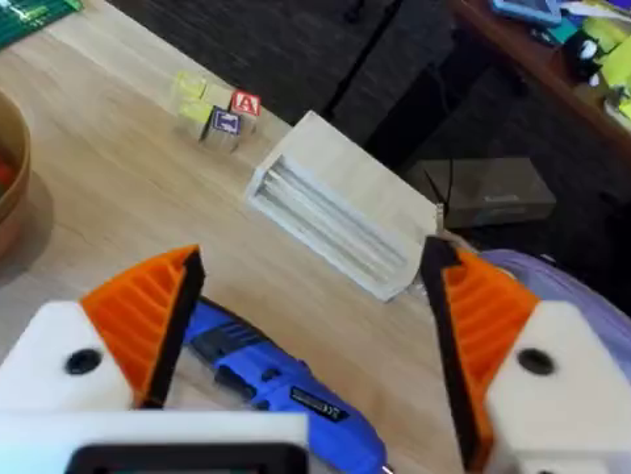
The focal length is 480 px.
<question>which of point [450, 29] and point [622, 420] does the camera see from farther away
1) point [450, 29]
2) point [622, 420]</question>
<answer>1</answer>
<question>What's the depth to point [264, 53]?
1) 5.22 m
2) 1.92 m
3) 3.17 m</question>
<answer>2</answer>
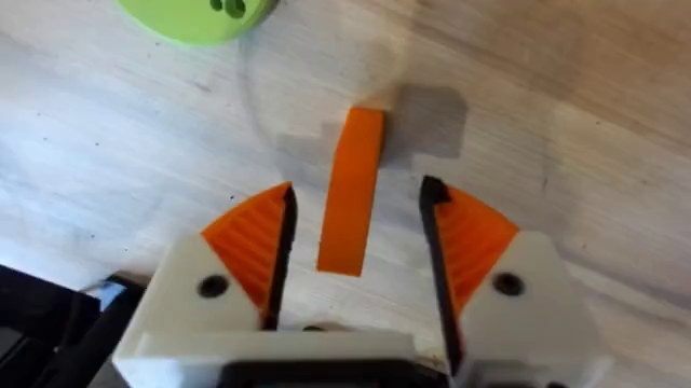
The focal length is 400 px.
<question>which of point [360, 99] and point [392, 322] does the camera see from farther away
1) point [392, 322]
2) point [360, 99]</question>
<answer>1</answer>
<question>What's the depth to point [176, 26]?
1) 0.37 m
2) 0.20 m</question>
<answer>2</answer>
